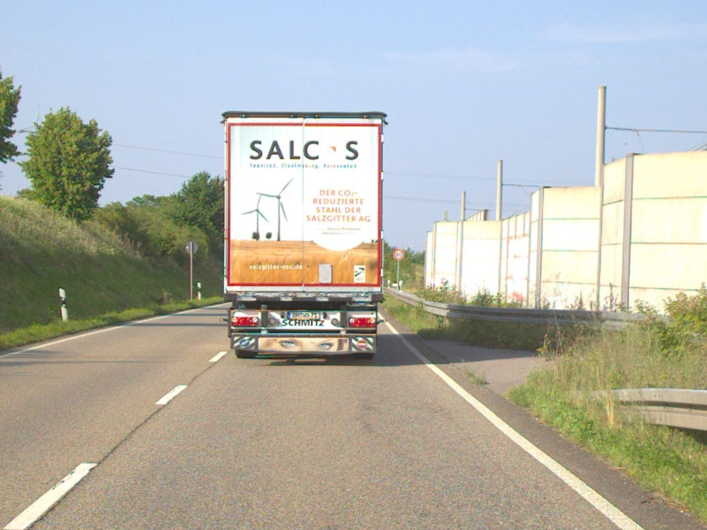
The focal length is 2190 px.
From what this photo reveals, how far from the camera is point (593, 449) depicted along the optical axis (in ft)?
61.5

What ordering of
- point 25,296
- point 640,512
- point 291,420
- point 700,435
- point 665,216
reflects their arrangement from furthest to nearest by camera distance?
point 25,296
point 665,216
point 291,420
point 700,435
point 640,512

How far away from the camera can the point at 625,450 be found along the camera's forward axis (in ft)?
58.7

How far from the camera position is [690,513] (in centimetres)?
1391

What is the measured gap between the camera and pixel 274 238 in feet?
111

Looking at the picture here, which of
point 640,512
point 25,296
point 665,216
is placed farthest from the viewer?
point 25,296

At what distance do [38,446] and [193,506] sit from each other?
4621 mm

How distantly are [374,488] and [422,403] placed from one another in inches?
389

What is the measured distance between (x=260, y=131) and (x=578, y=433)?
581 inches

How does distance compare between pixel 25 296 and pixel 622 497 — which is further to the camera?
pixel 25 296

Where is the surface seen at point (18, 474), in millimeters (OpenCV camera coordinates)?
(-2434, 1516, 15843)

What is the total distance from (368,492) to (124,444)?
4.18 meters

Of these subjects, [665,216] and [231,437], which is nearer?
[231,437]

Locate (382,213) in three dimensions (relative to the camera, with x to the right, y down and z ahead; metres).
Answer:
(0.46, -0.79, 34.04)

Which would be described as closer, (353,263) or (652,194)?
(353,263)

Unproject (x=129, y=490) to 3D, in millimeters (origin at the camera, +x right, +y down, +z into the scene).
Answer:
(-1534, 1542, 14974)

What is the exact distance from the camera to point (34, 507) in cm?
1384

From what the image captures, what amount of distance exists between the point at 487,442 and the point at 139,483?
4860mm

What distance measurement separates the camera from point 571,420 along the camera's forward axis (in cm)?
2152

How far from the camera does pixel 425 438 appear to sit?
19818 millimetres

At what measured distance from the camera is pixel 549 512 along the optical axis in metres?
14.0

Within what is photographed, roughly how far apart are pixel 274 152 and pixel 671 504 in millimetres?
20261

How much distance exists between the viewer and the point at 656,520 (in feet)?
44.3
